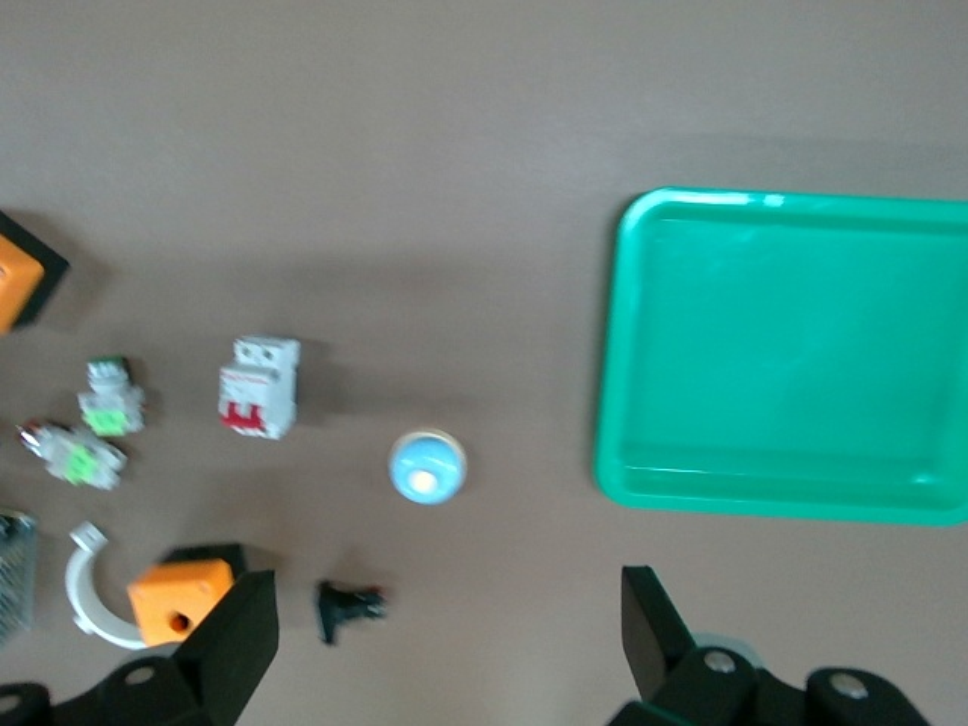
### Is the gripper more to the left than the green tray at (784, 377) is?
Yes.

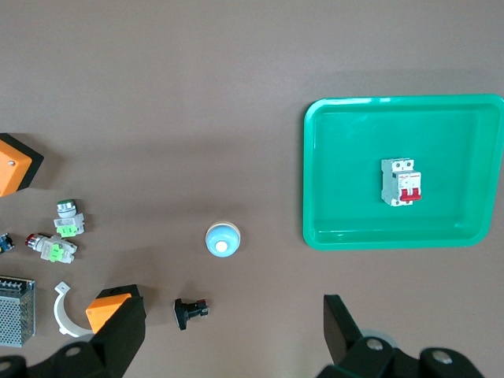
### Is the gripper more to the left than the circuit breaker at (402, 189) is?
Yes.

